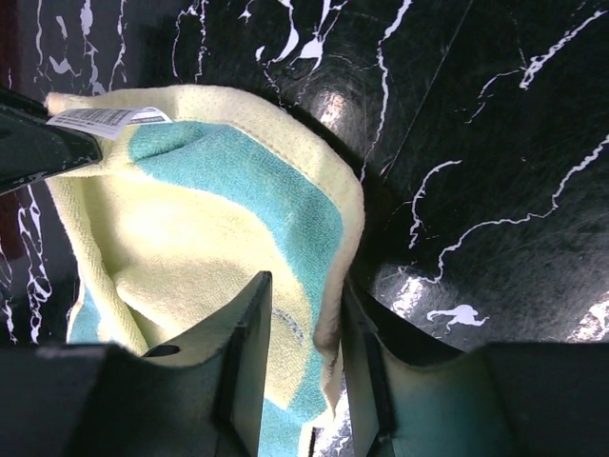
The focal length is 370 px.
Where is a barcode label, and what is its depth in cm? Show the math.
Location: (107, 123)
Edge pixels: (51, 125), (169, 122)
Size in the image = sqrt((169 - 51)^2 + (125 - 122)^2) = 118 px
Real size: about 5.1 cm
Depth = focal length * real size / size in the image = 370 * 5.1 / 118 = 16.0 cm
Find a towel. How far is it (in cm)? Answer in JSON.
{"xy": [223, 194], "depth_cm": 17.3}
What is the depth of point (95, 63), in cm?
19.6
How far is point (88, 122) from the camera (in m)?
0.167
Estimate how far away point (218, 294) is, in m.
0.190
